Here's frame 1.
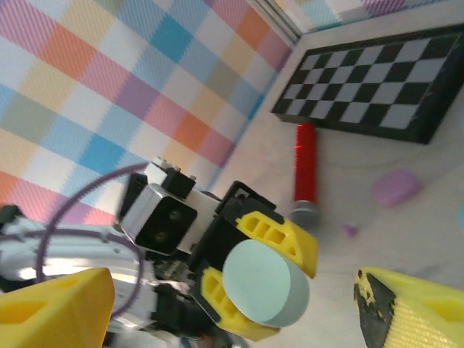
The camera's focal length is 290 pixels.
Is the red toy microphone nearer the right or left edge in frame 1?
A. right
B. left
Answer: A
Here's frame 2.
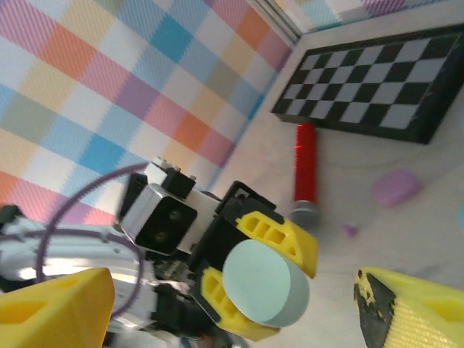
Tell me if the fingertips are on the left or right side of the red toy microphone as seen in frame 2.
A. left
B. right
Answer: A
